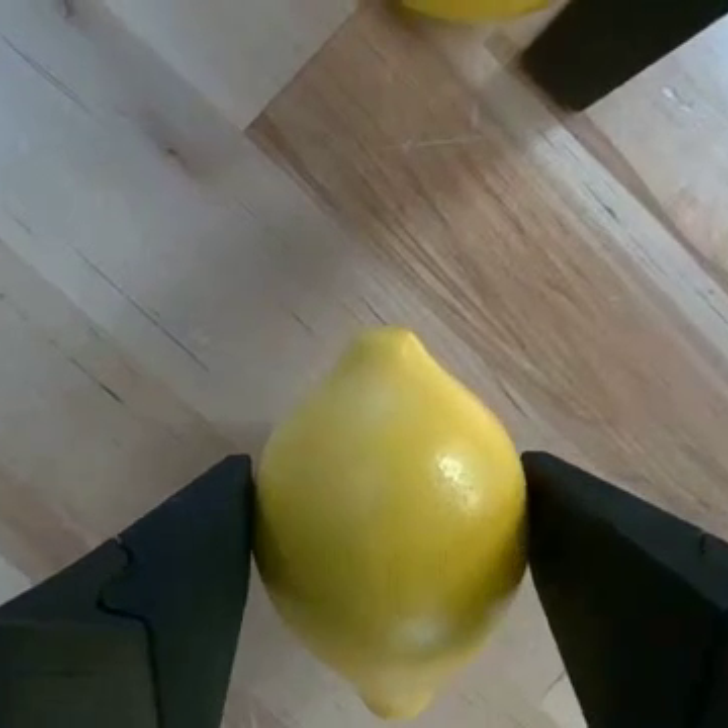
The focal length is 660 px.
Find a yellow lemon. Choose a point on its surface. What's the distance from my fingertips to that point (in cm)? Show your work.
Where the fingertips would meet: pixel (400, 479), depth ~ 10.9 cm
Yellow lemon: pixel (387, 504), depth ~ 9.2 cm
Ahead = object depth - fingertip depth = 9.2 - 10.9 = -1.7 cm
Right of the fingertips ~ -0.3 cm
Down from the fingertips ~ 0.1 cm
Total distance = sqrt(ahead**2 + right**2 + down**2) = sqrt((-1.7)**2 + (-0.3)**2 + 0.1**2) = 1.7 cm
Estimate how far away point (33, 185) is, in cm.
11.9
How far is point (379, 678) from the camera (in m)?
0.099
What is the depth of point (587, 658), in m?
0.083
